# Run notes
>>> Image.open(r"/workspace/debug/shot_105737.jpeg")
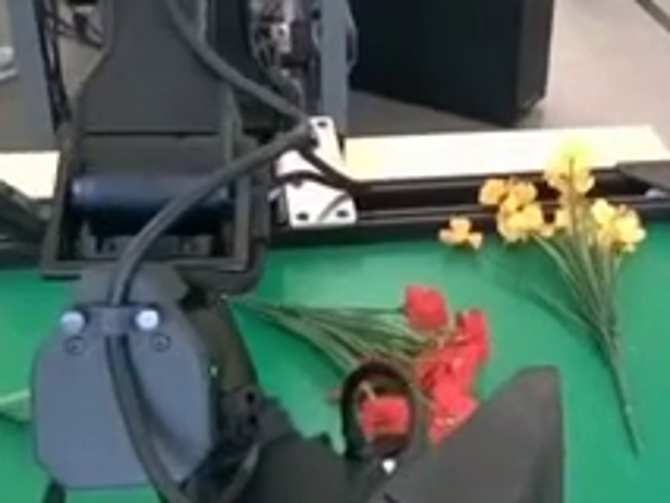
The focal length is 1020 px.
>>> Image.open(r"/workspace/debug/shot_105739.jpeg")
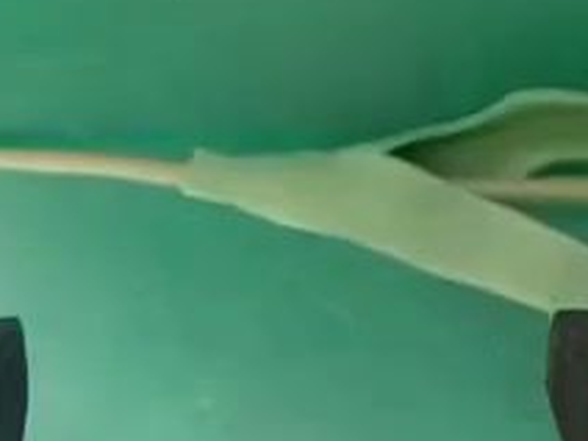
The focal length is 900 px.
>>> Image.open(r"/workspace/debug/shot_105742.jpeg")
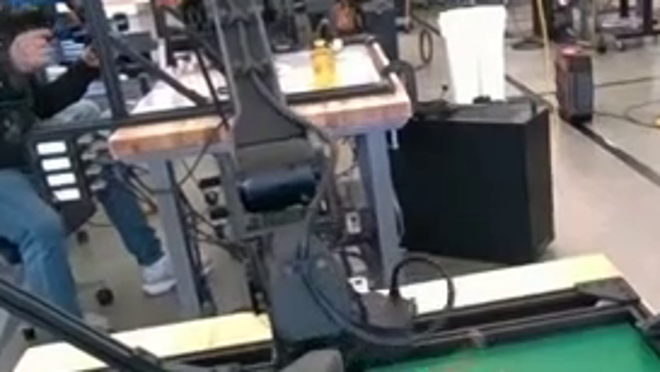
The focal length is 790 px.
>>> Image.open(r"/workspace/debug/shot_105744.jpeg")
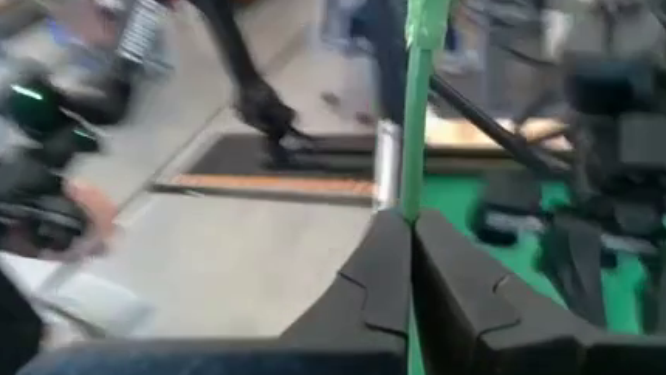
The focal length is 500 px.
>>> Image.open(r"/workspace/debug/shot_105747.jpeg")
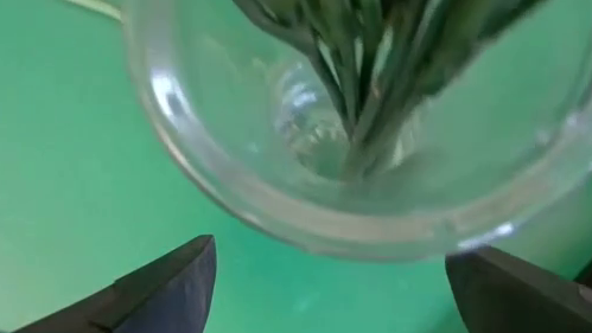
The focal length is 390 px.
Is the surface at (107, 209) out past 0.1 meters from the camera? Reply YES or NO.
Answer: YES
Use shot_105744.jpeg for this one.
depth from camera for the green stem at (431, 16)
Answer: 0.10 meters.
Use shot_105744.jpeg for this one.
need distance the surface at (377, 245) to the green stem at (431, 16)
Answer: I get 0.05 meters.
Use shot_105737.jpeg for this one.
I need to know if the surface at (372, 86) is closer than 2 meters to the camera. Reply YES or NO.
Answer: NO
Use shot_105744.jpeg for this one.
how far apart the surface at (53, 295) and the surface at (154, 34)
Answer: About 0.67 meters, straight-line.
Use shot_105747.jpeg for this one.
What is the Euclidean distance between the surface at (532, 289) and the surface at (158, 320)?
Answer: They're about 0.07 meters apart.
